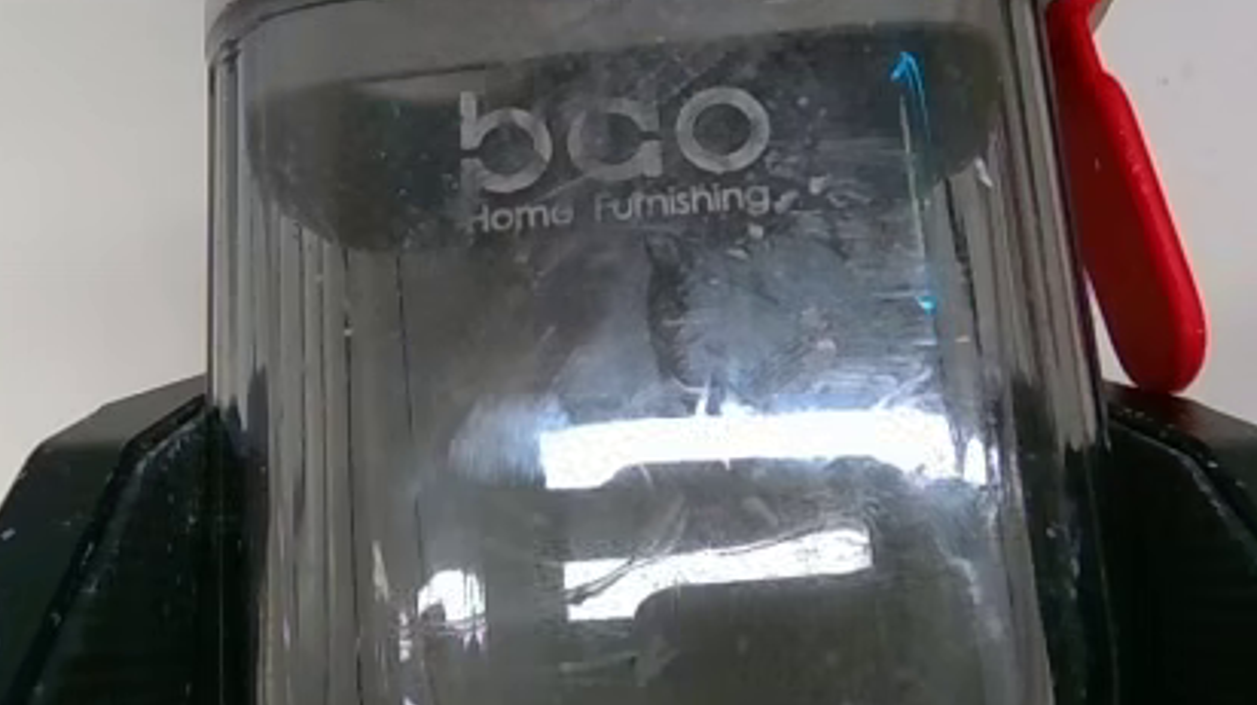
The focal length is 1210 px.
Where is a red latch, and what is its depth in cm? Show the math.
Pixel: (1127, 236)
Edges: (1050, 3), (1177, 389)
Apparent size = √((1177 − 1050)² + (389 − 3)²) = 406 px
Real size ≈ 3.0 cm
Depth = focal length × real size ÷ apparent size = 1210 × 3.0 ÷ 406 = 8.9 cm
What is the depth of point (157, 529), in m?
0.08
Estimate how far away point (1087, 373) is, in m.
0.08
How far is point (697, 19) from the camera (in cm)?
8.4
